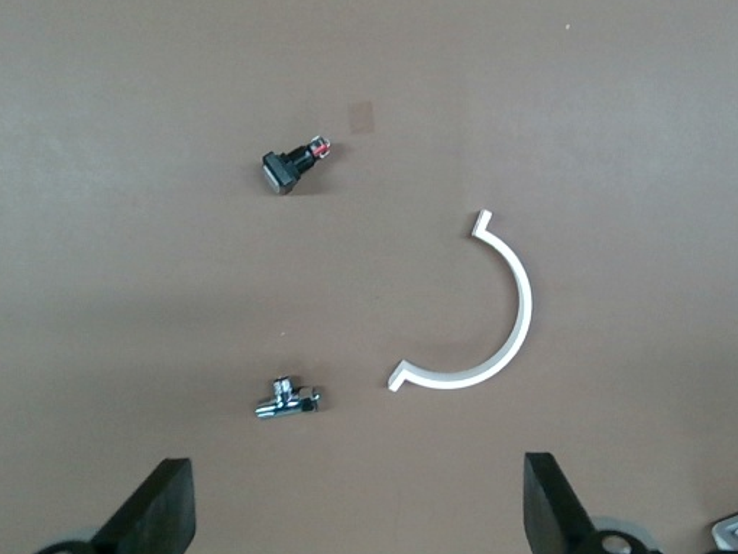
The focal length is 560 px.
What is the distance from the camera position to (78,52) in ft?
1.763

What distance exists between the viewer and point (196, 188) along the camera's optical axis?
1.802 feet

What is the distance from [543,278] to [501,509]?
0.243m

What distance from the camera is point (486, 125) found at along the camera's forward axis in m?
0.531

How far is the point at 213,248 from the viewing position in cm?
55.5

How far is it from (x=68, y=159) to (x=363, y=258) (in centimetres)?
30.1

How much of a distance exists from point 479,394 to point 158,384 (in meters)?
0.322

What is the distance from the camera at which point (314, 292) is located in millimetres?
557

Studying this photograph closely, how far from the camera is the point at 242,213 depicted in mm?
550

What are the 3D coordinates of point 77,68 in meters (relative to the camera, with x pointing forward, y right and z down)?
(0.539, -0.278, -0.199)

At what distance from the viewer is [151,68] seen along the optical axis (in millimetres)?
537

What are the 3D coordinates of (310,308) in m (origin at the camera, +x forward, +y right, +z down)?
(0.559, -0.057, 0.031)

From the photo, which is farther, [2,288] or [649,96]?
[2,288]

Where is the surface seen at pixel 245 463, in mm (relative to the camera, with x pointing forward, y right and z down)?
(580, -125, 189)

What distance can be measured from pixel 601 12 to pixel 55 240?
57.3 cm

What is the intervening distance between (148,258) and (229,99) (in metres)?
0.174

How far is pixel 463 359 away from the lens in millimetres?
559

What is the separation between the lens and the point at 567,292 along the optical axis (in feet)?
1.796

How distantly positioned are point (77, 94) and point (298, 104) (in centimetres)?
21.3

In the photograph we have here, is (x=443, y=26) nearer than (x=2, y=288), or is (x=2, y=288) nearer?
(x=443, y=26)

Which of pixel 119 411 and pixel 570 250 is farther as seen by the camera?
pixel 119 411
